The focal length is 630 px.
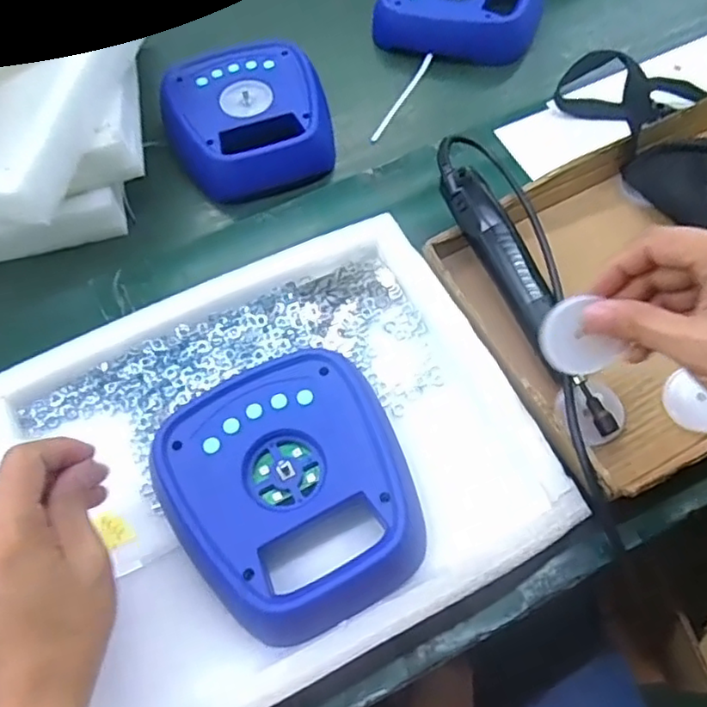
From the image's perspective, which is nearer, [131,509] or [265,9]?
[131,509]

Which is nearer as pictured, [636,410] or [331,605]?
[331,605]

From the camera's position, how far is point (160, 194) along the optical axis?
0.622 metres

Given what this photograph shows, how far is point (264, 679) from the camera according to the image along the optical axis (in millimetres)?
384

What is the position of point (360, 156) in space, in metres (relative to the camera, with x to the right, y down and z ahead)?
(0.007, -0.199, 0.633)

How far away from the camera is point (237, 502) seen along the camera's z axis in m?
0.408

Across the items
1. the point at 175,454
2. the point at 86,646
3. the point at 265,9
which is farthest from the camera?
the point at 265,9

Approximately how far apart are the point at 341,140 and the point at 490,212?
20.5 centimetres

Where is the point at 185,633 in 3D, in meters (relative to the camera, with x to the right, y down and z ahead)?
(-0.110, 0.183, 0.411)

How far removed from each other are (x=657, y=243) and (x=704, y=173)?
0.760ft

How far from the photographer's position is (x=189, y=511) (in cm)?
40.2

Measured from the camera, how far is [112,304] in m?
0.547

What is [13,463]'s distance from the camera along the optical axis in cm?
32.9

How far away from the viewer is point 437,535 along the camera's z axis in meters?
0.426

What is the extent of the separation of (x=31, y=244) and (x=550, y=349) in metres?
0.462

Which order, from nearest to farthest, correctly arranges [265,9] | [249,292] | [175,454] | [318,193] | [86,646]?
1. [86,646]
2. [175,454]
3. [249,292]
4. [318,193]
5. [265,9]

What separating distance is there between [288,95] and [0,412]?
1.280ft

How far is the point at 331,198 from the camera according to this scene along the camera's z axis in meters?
0.600

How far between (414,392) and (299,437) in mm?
100

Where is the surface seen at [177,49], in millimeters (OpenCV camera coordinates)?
(-212, -366, 757)

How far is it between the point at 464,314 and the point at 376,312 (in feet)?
0.239

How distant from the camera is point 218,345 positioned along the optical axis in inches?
19.65

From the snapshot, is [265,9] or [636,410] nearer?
[636,410]
